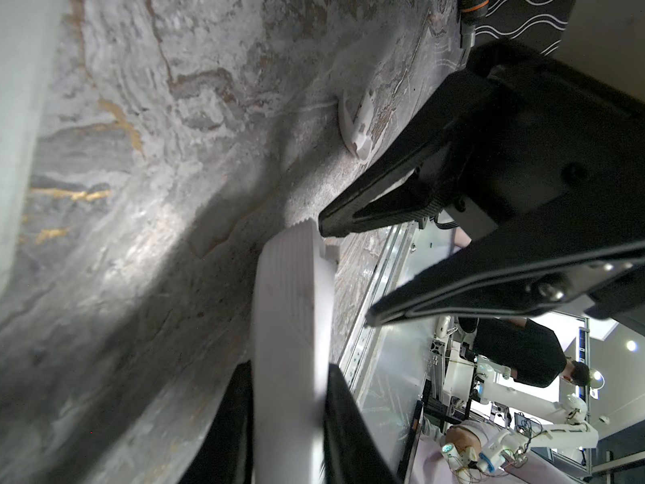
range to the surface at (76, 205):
2.3 inches
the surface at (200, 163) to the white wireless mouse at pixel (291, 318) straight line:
2.2 inches
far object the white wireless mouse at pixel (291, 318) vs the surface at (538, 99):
the surface at (538, 99)
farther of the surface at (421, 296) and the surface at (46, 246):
the surface at (421, 296)
